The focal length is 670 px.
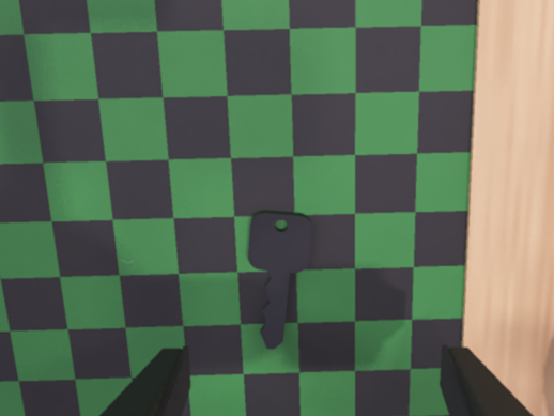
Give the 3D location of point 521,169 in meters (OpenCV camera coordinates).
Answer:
(0.074, -0.012, 0.201)

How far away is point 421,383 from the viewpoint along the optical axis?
22.8 centimetres

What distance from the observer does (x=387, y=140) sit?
0.660 feet

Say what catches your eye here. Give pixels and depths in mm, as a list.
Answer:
- key (279, 262): 212 mm

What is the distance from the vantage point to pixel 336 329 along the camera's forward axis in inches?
8.75

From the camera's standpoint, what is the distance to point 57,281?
0.219 m

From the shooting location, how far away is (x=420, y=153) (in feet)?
0.663

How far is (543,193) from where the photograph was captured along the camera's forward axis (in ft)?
0.665

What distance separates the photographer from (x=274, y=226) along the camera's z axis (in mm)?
208

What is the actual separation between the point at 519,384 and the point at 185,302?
11.5 cm

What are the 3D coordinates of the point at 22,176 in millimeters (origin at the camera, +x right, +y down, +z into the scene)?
(-77, -9, 208)

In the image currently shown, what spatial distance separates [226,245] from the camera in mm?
213
